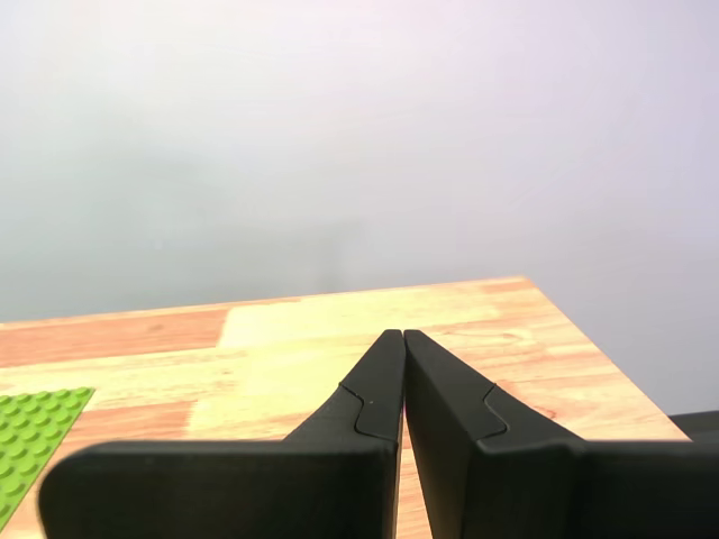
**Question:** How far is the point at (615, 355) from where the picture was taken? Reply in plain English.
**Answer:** It's about 126.4cm away.

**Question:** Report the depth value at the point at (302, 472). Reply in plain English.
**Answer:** That's 3.5cm.

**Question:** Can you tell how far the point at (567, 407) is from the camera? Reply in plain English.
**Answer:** Close to 34.5cm.

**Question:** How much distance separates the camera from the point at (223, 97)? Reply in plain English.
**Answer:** Its depth is about 91.4cm.

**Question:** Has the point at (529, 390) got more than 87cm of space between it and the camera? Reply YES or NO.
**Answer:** NO

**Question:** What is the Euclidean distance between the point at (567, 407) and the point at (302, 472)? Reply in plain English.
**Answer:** I get 36.3cm.

